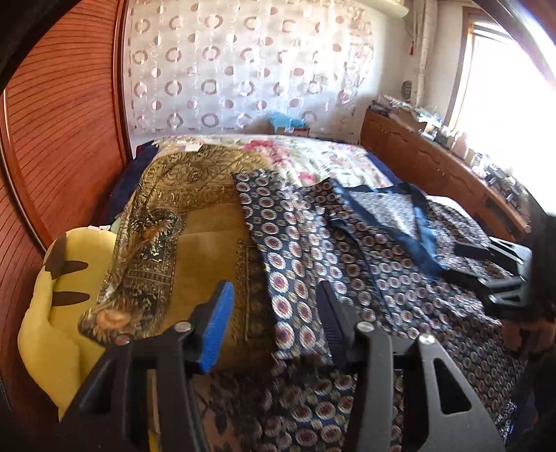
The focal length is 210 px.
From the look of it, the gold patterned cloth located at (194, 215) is 22.4 centimeters from the camera.
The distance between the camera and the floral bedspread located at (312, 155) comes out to 115.1 centimeters.
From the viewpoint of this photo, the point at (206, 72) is 136.9 centimeters away.
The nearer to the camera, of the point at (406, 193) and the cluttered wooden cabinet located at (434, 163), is the point at (406, 193).
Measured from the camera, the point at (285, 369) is 10.3 centimeters away.
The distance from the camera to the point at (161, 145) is 98.1 centimeters.
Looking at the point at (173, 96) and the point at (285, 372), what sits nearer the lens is the point at (285, 372).
